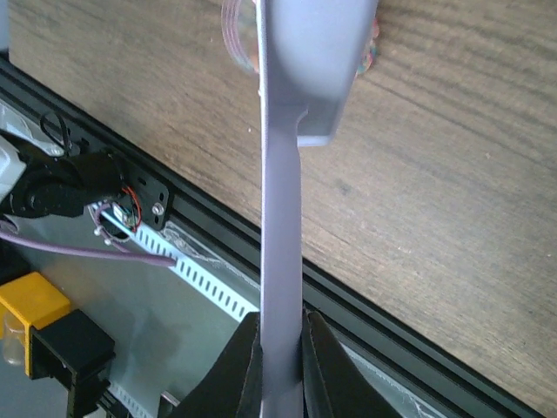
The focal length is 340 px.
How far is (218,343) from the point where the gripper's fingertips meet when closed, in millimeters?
398

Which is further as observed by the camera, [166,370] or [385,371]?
[166,370]

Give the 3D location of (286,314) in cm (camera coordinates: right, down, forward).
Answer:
(0.2, 2.4, 7.8)

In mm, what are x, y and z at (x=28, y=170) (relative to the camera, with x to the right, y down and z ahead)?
(-234, -36, 316)

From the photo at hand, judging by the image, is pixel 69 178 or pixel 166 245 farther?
pixel 166 245

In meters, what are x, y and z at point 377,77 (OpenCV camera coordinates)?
(0.080, -0.105, 0.270)

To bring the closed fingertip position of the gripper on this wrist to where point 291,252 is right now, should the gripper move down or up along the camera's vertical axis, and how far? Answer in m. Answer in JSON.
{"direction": "up", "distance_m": 0.024}

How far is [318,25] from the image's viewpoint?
0.268ft

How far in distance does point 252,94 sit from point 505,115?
210 mm

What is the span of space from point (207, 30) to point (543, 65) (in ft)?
0.912

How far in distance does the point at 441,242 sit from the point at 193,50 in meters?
0.299

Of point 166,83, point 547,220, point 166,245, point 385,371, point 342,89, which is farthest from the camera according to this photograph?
point 166,245

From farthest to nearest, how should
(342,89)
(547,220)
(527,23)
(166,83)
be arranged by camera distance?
(166,83) > (547,220) > (527,23) > (342,89)

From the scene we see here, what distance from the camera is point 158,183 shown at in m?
0.407

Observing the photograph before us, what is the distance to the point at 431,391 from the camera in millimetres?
328

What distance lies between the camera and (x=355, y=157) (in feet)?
0.977

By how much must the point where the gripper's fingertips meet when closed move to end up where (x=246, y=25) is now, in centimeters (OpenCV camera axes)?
(-1.9, -13.8, 9.6)

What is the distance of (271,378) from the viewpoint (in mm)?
75

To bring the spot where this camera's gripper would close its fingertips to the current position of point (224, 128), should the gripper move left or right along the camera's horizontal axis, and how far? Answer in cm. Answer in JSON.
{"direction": "left", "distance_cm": 5.7}

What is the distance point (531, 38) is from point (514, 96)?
0.035 meters

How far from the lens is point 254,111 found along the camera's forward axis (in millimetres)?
332

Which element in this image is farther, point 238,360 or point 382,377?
point 382,377

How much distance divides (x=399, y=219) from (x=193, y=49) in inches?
10.27

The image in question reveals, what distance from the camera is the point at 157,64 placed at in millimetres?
371

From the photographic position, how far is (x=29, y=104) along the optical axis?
505mm

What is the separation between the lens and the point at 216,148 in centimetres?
36.6

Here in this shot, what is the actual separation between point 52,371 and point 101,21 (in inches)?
24.58
